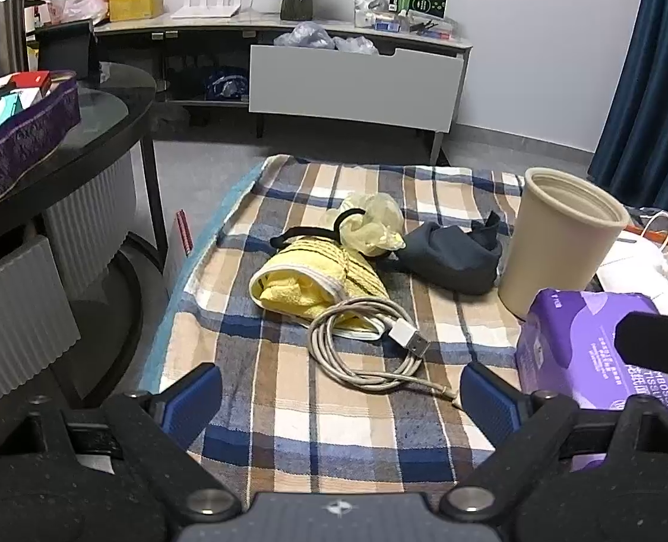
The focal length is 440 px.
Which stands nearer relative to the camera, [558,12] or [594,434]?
[594,434]

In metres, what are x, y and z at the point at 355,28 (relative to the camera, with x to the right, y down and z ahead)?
(0.063, -0.723, 1.177)

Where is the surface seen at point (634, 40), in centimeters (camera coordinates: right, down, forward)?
(111.4, -86.3, 119.7)

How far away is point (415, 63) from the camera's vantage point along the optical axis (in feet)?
3.625

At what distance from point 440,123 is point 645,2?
39.20 inches

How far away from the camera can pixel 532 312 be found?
26.1 centimetres

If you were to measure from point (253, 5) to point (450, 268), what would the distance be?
147.5 cm

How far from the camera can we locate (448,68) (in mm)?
1108

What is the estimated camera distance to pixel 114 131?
43.0 cm

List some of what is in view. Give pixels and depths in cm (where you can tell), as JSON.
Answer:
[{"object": "plaid cloth", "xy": [344, 431], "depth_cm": 23.9}, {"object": "yellow striped towel", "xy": [309, 282], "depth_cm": 28.7}, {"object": "dark grey cloth", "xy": [454, 252], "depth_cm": 32.1}, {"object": "coiled white cable", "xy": [373, 343]}]

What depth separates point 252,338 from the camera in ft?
0.947

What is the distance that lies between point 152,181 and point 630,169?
1.517 meters

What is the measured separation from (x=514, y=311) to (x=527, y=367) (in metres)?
0.076

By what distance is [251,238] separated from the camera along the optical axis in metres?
0.375

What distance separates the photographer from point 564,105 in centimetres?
155.4

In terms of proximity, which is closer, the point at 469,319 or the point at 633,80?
the point at 469,319

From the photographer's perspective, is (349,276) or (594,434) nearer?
(594,434)

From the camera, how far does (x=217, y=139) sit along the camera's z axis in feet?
4.872
